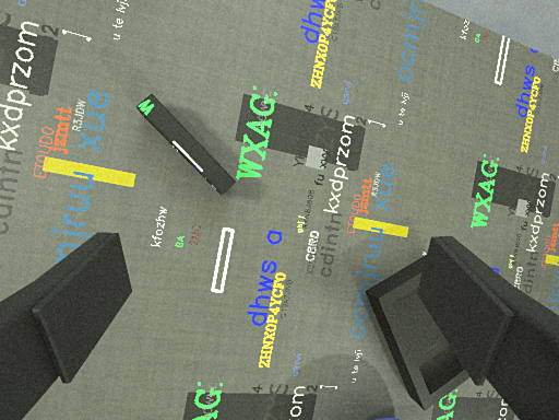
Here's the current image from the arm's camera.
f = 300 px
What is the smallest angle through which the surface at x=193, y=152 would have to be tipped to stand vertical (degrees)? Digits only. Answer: 89
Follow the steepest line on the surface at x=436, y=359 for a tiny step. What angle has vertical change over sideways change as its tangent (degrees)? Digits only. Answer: 0
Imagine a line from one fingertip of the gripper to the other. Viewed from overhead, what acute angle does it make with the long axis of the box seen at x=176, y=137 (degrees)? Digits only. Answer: 45
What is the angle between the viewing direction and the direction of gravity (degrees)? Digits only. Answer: 15
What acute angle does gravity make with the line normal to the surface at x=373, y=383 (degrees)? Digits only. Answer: 0
